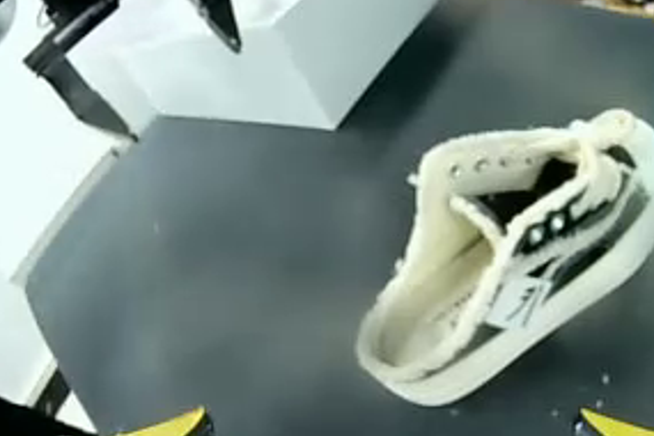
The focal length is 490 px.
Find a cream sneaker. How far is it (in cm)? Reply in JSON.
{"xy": [524, 251], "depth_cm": 25.4}
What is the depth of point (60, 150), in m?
1.267
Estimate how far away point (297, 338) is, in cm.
37.1
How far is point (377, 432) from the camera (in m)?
0.308
